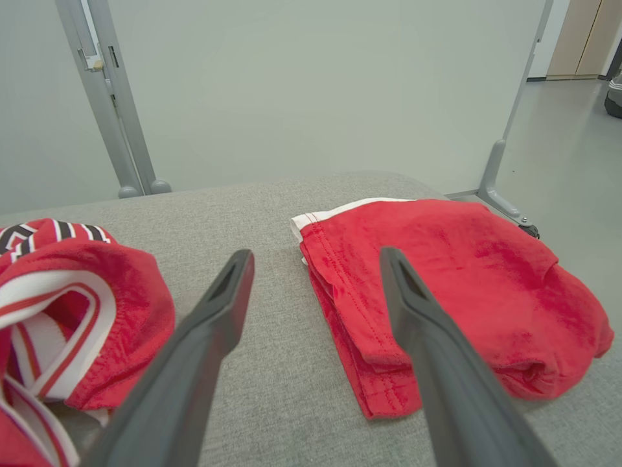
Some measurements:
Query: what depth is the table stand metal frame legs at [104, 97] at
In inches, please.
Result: 21.1 inches
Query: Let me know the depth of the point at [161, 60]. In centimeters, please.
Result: 53.5 centimeters
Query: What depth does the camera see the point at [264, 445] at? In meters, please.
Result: 0.155 meters
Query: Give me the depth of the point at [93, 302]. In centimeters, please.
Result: 15.4 centimeters
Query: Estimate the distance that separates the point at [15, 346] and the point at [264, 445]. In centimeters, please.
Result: 12.6 centimeters
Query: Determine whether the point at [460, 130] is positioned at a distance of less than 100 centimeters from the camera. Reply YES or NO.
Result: YES
